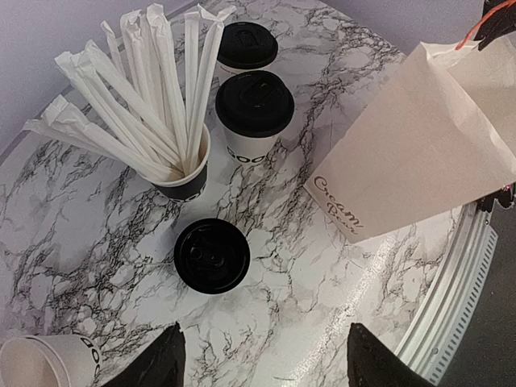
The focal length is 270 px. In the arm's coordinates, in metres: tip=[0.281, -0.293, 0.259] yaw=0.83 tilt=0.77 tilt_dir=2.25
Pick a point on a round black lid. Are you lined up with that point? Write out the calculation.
Round black lid: at (212, 254)
Spot straight below the gripper: (238, 304)
Error right in the picture ≈ -0.032 m
Error up in the picture ≈ 0.063 m
Picture right, in the arm's axes = (cos(yaw), sin(yaw)) = (cos(0.83), sin(0.83)) = (0.675, 0.738)
Picture up, in the arm's axes = (-sin(yaw), cos(yaw)) = (-0.738, 0.675)
Move = error right · picture right + error up · picture up = -0.032 · (0.675, 0.738) + 0.063 · (-0.738, 0.675) = (-0.068, 0.019) m
Goal = tip + move = (0.281, -0.293) + (-0.068, 0.019) = (0.213, -0.274) m
Distance to move = √((-0.068)² + 0.019²) = 0.071 m
Lined up (within 0.02 m)? 0.071 ≥ 0.02, so no
